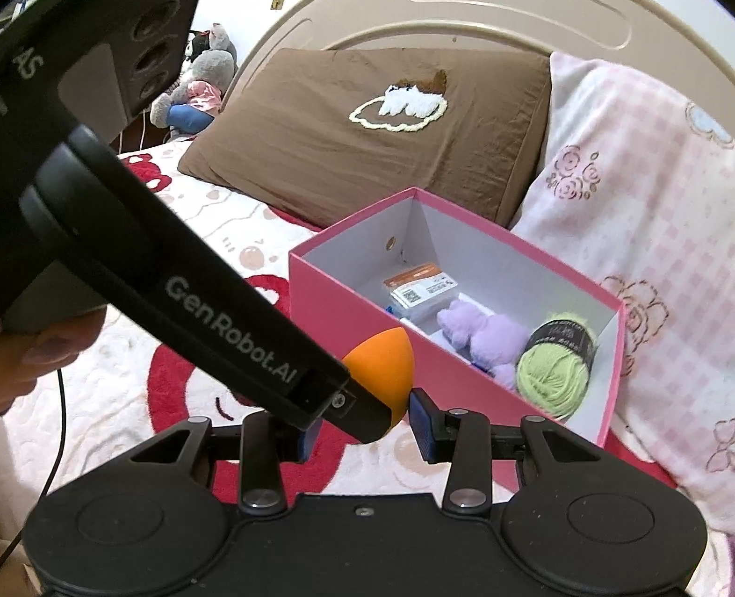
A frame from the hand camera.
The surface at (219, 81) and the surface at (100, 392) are 113.8 centimeters apart.
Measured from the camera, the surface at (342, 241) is 34.3 centimeters away.
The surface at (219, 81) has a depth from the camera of 96.3 centimeters.
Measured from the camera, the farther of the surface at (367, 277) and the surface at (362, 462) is the surface at (367, 277).
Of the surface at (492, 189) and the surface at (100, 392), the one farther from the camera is the surface at (492, 189).
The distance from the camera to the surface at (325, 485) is 24.5 centimeters.
